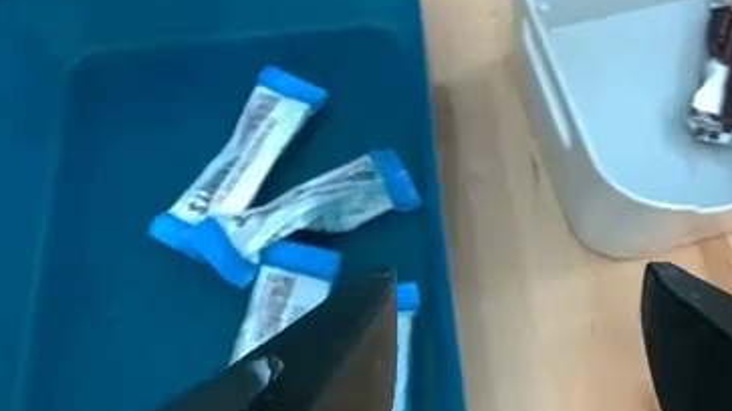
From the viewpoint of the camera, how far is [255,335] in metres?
0.27

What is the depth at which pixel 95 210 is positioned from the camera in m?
0.31

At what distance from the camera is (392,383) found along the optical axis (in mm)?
97

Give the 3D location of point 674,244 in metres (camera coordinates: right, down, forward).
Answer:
(0.129, 0.017, 0.258)

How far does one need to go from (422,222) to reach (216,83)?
0.12 meters

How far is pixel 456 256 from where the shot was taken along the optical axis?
0.28 meters

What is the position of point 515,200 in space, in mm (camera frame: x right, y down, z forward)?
(67, -2, 289)

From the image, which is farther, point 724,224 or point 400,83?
point 400,83

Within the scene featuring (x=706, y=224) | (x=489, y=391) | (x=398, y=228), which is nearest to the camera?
(x=706, y=224)

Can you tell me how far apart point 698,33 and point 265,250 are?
23.2cm

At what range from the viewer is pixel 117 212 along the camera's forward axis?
1.016 feet

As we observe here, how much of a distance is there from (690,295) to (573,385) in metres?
0.18

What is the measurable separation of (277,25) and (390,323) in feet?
0.87

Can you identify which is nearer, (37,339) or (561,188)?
(561,188)

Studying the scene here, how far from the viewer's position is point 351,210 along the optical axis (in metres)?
0.28

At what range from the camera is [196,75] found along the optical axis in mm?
333

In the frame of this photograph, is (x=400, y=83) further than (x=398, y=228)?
Yes

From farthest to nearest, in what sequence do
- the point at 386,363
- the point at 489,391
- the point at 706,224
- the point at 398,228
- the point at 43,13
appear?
the point at 43,13 > the point at 398,228 > the point at 489,391 > the point at 706,224 > the point at 386,363

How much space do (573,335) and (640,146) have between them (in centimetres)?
9.4

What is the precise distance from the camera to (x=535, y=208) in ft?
0.94

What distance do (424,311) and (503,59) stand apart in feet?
0.43

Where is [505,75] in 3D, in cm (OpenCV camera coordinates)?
(6.8, -6.4, 31.3)

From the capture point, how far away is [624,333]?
260 mm
